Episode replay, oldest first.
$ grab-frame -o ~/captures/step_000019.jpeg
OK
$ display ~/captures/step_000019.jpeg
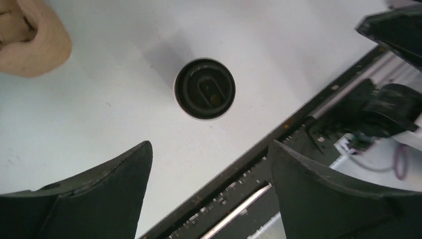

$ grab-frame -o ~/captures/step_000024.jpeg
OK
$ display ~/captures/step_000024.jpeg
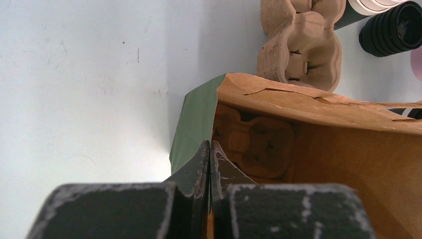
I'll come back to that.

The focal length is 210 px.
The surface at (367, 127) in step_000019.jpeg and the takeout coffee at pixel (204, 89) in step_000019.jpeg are 0.304 m apart.
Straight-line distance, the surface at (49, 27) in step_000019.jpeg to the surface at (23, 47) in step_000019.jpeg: 0.040 m.
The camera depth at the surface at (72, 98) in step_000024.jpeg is 0.347 m.
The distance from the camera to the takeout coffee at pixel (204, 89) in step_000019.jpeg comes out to 0.297 m.
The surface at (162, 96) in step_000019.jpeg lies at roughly 0.409 m from the camera.
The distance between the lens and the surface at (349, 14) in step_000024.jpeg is 0.368 m.
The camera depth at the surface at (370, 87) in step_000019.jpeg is 0.486 m.
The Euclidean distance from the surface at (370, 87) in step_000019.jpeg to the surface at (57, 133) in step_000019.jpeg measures 0.657 m.
